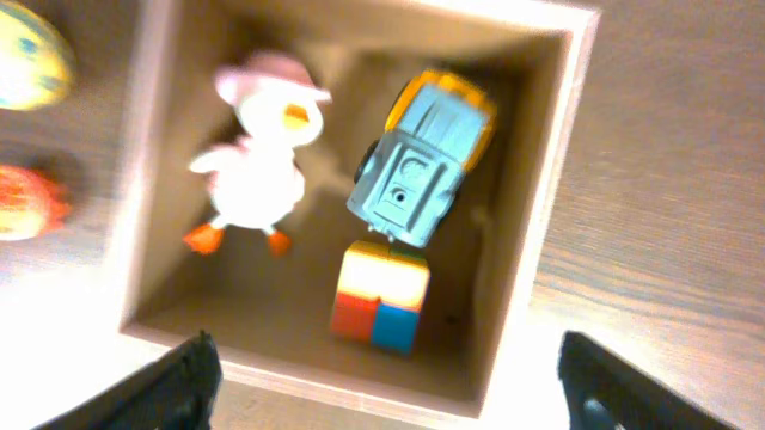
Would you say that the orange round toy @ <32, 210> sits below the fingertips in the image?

no

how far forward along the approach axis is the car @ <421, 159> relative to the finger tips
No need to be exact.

12 centimetres

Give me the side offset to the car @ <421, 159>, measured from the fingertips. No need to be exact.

2 centimetres right

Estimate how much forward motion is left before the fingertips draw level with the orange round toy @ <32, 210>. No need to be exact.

17 centimetres

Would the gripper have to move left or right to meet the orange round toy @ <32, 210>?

left

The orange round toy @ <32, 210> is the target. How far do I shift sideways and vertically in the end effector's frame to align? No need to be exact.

25 centimetres left / 4 centimetres down

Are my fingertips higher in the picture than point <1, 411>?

yes

